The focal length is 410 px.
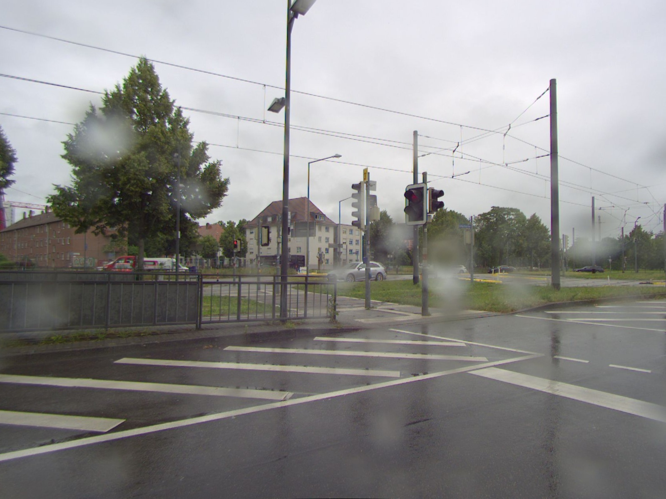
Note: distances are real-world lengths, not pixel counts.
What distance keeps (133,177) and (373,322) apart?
846 inches

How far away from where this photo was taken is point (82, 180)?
91.8 ft

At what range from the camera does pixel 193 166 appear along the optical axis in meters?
30.1

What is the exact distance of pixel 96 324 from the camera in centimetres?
657

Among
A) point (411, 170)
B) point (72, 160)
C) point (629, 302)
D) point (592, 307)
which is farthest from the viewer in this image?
point (72, 160)

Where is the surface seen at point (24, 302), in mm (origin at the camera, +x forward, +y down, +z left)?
(6142, 754, 4530)

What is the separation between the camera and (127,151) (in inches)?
965

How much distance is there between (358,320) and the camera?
8402 millimetres

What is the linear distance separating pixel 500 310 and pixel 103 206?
2522 centimetres

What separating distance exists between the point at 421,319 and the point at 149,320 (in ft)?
20.3

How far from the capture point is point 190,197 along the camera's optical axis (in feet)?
104

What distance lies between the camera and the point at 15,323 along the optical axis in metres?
6.08

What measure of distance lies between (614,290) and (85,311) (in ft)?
50.0

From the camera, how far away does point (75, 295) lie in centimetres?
642

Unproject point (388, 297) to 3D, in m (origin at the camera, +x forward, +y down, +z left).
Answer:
(14.33, 1.63, -1.96)

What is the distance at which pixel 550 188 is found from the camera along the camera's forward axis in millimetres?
16743

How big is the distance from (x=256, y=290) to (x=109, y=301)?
468 inches

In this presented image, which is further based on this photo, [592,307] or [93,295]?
[592,307]

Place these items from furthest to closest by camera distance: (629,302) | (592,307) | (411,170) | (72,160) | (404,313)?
(72,160), (411,170), (629,302), (592,307), (404,313)

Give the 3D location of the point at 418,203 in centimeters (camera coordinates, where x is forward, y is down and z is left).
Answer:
(1005, -108, -210)

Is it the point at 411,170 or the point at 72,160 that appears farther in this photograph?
the point at 72,160

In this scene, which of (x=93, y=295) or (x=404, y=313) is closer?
(x=93, y=295)

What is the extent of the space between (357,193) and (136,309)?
7081 mm
